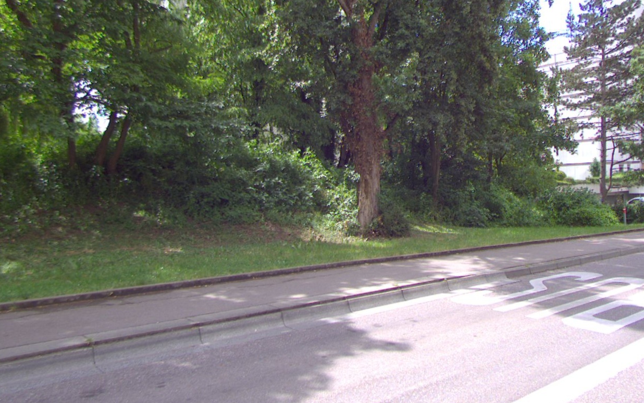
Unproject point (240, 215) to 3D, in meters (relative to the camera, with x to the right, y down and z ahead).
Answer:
(-2.11, 0.34, 13.63)

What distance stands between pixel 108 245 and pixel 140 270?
3.25 metres

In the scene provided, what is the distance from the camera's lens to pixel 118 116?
46.3 feet

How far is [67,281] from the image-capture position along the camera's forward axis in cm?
712

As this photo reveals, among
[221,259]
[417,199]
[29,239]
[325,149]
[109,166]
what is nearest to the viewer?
[221,259]

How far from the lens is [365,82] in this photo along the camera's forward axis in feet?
43.5

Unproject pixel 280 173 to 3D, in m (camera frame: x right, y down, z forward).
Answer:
(-1.23, -0.81, 15.26)

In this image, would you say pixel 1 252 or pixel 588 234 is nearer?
pixel 1 252

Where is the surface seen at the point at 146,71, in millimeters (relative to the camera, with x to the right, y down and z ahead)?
(-4054, -2900, 12049)

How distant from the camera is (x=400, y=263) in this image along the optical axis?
9.31 meters

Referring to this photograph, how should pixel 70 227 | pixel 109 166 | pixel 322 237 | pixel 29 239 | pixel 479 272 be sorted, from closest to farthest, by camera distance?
pixel 479 272
pixel 29 239
pixel 70 227
pixel 322 237
pixel 109 166

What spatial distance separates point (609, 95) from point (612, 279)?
24092 mm

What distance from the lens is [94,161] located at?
1364cm

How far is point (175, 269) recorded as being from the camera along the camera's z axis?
8044 millimetres

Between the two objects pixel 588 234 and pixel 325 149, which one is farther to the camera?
pixel 325 149

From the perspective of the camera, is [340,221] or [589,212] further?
[589,212]

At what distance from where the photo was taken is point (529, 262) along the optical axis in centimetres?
932

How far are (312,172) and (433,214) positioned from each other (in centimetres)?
501

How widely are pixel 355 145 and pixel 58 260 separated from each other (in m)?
7.35

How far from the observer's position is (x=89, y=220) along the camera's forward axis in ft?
38.0

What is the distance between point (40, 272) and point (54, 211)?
4137mm

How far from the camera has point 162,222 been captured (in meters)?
12.3

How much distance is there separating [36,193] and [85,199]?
1.03 m
